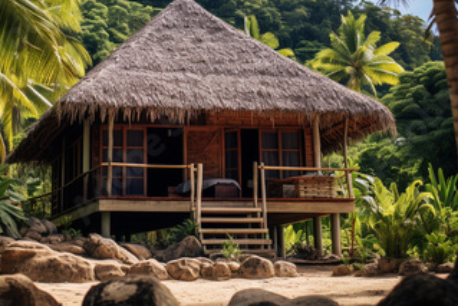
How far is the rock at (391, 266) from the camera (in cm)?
931.2
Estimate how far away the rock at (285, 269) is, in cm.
950.0
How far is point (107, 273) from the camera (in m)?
8.56
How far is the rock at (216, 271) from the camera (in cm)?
896.9
